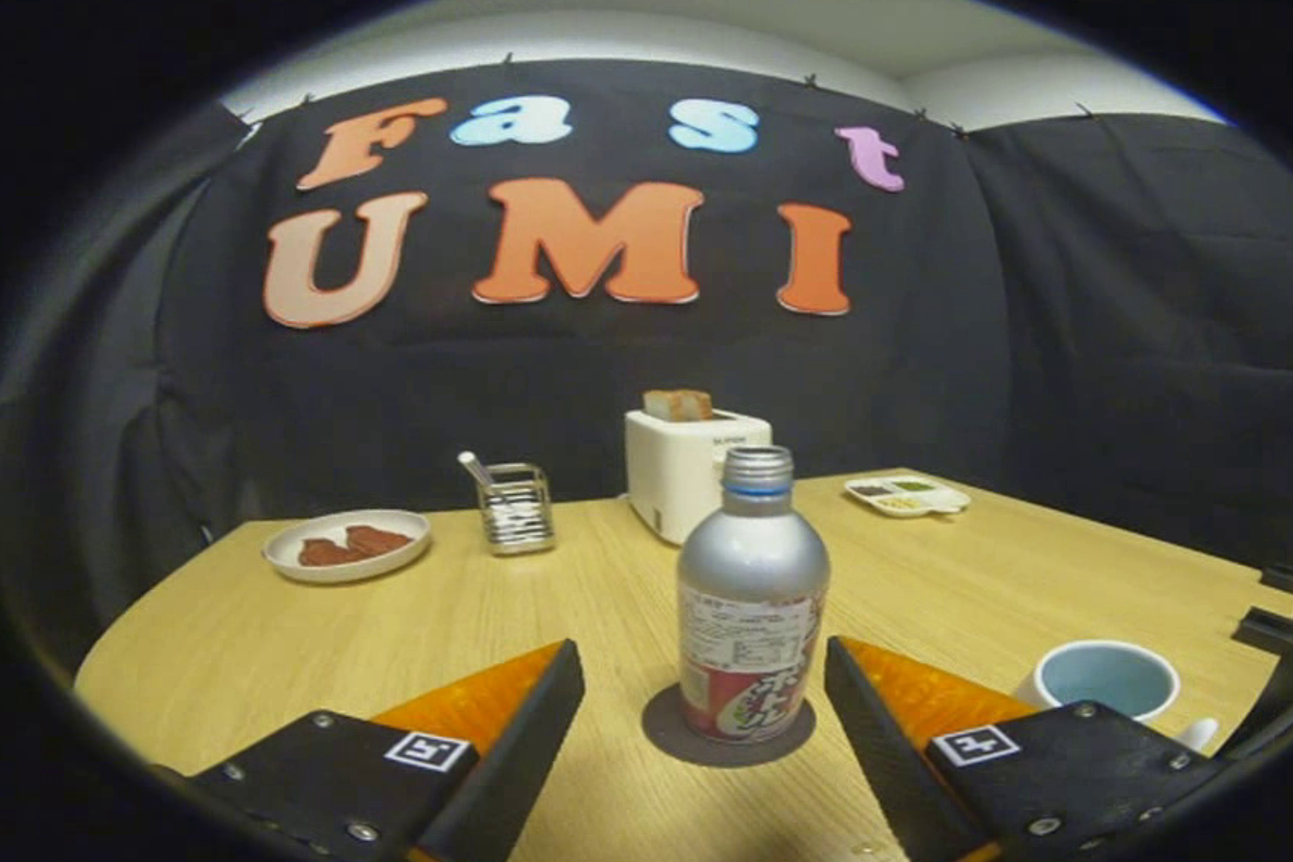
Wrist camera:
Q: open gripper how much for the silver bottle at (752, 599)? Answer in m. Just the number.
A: 0.061
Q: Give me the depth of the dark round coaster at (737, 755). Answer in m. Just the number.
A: 0.220
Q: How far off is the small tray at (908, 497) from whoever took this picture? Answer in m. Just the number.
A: 0.623
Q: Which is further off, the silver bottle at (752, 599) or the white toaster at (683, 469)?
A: white toaster
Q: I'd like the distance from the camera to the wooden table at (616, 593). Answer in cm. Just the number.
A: 41.6
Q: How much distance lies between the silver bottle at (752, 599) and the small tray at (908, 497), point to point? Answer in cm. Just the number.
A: 51.2
